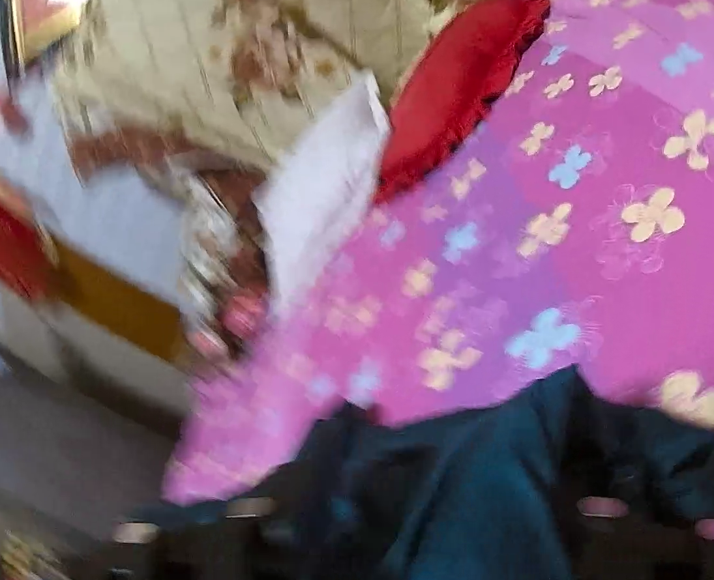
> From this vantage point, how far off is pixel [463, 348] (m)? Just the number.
0.241
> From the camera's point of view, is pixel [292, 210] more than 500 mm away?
yes
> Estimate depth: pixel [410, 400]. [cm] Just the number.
26.1
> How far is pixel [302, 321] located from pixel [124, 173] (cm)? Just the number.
93.9
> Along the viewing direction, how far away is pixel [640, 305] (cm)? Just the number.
14.4
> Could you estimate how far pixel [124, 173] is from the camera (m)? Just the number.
1.093
